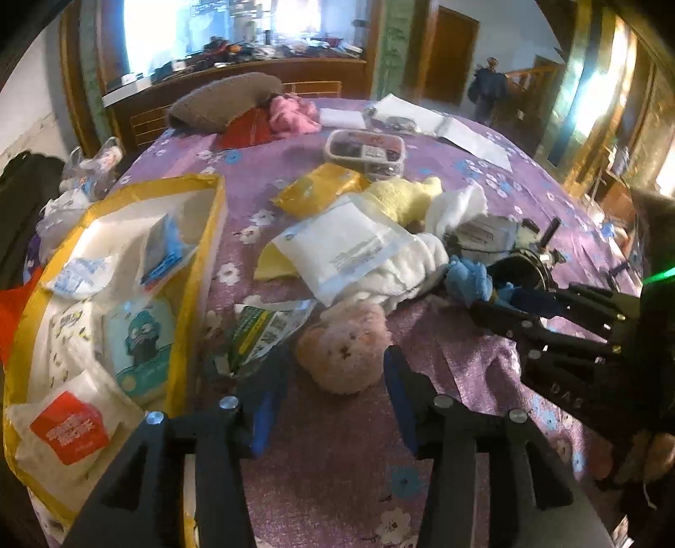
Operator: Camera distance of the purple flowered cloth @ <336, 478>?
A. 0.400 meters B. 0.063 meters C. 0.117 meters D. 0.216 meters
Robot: C
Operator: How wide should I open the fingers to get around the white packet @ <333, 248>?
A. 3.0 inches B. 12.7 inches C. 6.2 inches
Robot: A
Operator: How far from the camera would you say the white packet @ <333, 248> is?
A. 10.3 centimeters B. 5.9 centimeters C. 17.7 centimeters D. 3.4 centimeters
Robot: C
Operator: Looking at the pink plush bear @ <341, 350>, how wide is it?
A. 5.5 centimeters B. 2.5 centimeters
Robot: A
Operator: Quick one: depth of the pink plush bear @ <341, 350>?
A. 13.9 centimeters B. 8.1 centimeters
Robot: A
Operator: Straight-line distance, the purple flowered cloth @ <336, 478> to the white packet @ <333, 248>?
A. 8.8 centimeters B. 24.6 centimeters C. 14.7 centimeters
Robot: C
